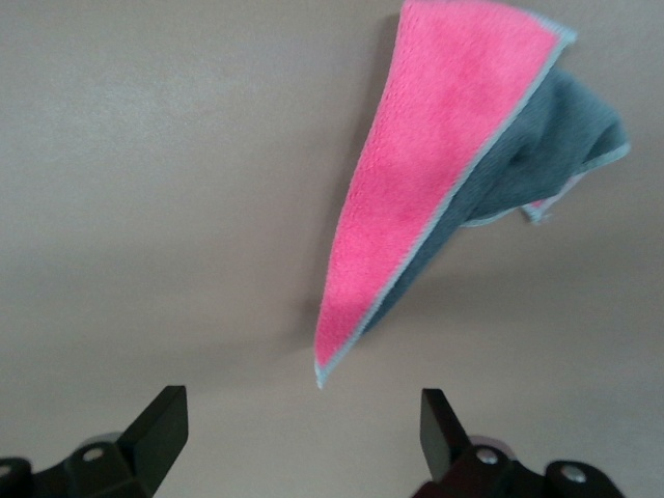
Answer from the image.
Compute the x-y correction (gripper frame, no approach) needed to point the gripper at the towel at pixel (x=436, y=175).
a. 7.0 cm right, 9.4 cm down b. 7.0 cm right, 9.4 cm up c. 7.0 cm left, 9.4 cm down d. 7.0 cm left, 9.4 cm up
b. 7.0 cm right, 9.4 cm up
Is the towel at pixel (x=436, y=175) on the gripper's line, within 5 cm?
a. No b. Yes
a. No
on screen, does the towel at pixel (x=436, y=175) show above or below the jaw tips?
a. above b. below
a. above
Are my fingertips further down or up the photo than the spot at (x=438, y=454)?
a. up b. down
a. up
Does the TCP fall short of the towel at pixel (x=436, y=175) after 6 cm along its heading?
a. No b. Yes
b. Yes
